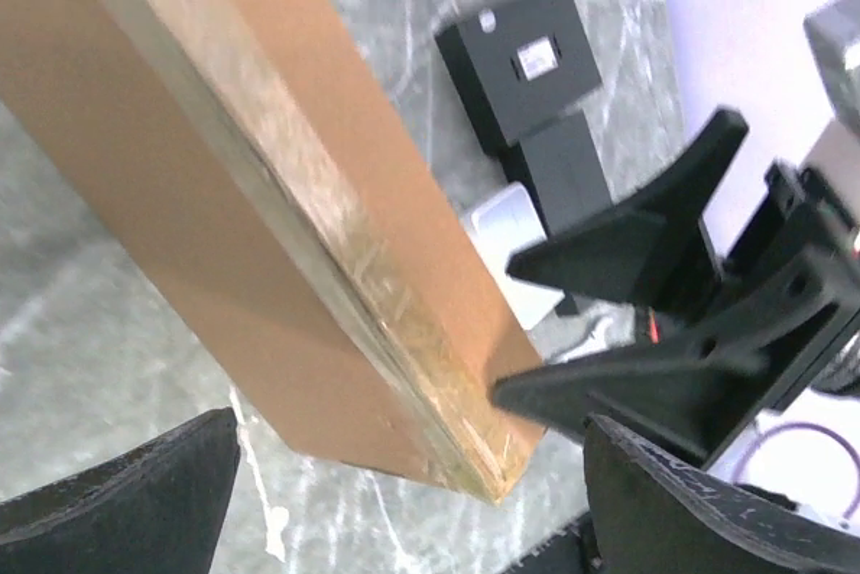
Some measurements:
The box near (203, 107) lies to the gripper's left.
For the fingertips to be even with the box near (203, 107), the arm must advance 94 millimeters.
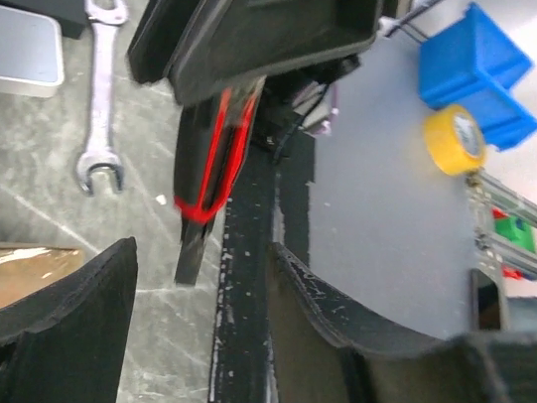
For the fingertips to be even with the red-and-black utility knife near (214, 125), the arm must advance 41 millimeters.
